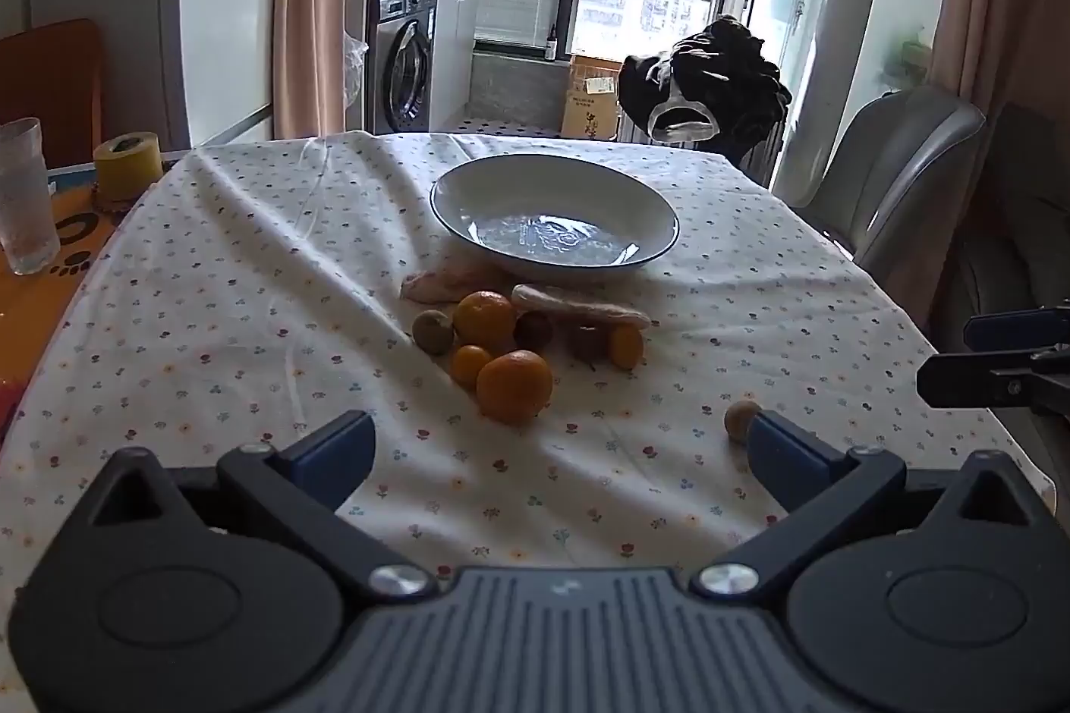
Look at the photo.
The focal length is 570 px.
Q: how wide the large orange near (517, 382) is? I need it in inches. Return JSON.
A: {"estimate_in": 1.7}
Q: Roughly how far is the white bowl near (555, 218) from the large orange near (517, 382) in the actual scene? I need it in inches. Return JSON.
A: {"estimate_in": 9.6}
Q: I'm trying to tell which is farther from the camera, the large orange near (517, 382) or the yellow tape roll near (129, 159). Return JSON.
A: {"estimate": "yellow tape roll"}
